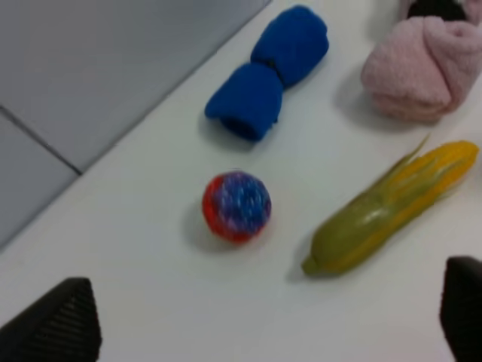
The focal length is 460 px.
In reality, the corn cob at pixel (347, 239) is forty-five millimetres wide.
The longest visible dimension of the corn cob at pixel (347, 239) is one hundred ninety millimetres.
